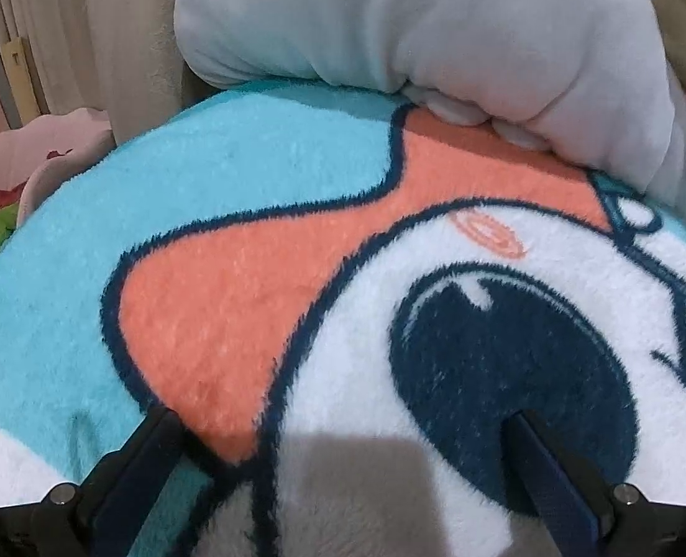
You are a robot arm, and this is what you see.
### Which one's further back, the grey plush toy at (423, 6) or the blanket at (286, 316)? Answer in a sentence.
In terms of distance to the camera, between the grey plush toy at (423, 6) and the blanket at (286, 316) the larger belongs to the grey plush toy.

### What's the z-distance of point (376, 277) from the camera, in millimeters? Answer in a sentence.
The camera depth at point (376, 277) is 141 mm.

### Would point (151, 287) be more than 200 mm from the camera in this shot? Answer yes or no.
no

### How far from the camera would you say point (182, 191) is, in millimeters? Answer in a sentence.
The camera depth at point (182, 191) is 171 mm.

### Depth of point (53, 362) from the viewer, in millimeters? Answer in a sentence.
The distance from the camera to point (53, 362) is 112 mm.

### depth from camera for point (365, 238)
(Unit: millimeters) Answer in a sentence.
Measured from the camera, point (365, 238) is 154 mm away.

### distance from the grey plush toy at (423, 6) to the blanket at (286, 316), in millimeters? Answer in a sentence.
The actual distance between the grey plush toy at (423, 6) and the blanket at (286, 316) is close to 159 mm.

